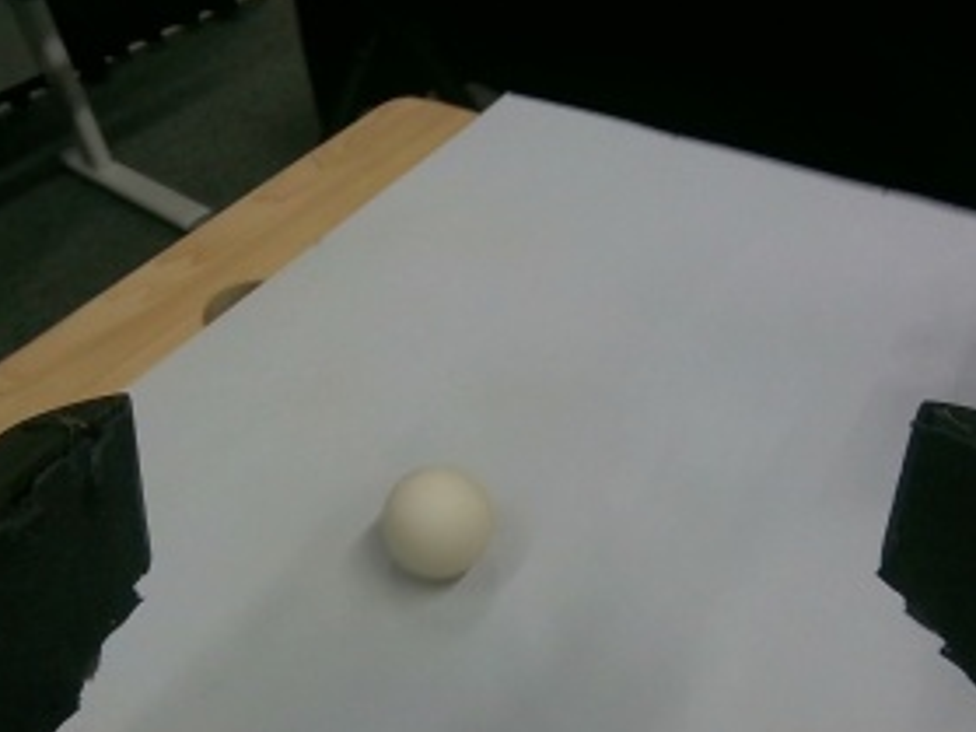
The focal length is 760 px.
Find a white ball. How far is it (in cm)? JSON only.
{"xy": [435, 513], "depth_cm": 25.8}
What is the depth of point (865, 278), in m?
0.377
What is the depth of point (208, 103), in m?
1.938
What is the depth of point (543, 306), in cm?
37.9
